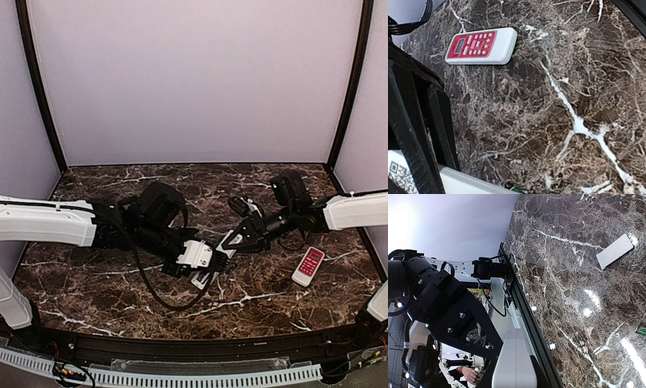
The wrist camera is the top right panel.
**The point at (419, 12): less than 30 cm from camera?
A) No
B) Yes**
A

**Estimate the distance that separates the worktop at (612, 89) and the point at (603, 70).
A) 1.5 cm
B) 4.4 cm
C) 2.5 cm**
C

**From this vantage point, how far off is the worktop at (612, 89)?
A) 41.5 cm
B) 24.0 cm**
B

**How far off is the point at (462, 123) from whoever took this picture?
A) 24.3 cm
B) 34.6 cm**
B

**Along the viewing direction, how far away is the point at (603, 70)?
A) 52.1 cm
B) 25.3 cm**
B

**Which is closer to the camera if you compare the point at (437, 84) and the point at (569, 91)?
A) the point at (569, 91)
B) the point at (437, 84)**
B

